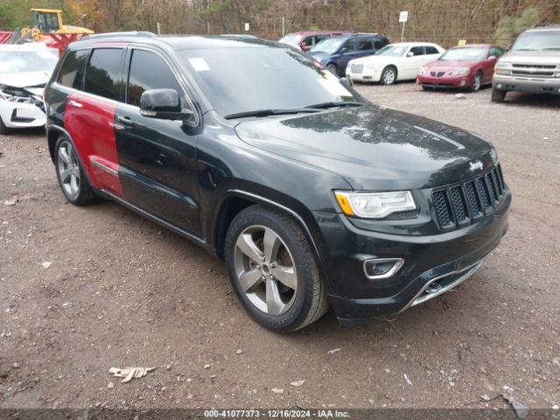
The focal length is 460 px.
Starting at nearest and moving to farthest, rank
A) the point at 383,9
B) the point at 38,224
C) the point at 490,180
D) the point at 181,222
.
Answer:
1. the point at 490,180
2. the point at 181,222
3. the point at 38,224
4. the point at 383,9

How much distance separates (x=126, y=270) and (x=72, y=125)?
1.76 metres

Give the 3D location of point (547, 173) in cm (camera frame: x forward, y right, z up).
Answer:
(597, 350, 48)

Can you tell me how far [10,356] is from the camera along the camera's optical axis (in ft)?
9.17

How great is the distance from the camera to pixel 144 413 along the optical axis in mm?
2402

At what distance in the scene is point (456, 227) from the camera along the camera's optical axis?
8.32 ft

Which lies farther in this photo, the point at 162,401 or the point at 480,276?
the point at 480,276

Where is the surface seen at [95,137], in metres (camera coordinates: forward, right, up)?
(4.28, -1.73, 0.68)

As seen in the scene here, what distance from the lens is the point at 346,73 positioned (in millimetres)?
17156

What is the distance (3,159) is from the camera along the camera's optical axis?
7453mm

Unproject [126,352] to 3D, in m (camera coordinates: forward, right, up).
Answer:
(2.84, -0.96, -0.89)

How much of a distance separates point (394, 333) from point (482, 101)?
36.0ft

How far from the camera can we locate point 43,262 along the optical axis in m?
3.97

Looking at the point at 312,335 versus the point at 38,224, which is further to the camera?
the point at 38,224

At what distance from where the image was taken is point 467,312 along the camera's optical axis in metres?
3.17

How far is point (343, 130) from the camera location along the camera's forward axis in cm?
301

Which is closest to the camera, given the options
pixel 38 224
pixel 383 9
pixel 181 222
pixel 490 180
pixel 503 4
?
pixel 490 180

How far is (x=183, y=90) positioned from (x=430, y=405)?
258cm

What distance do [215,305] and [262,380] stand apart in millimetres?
827

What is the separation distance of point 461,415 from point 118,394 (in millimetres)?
1847

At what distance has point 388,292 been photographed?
97.1 inches

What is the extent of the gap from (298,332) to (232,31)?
3642 centimetres

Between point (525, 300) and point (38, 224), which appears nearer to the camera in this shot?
point (525, 300)
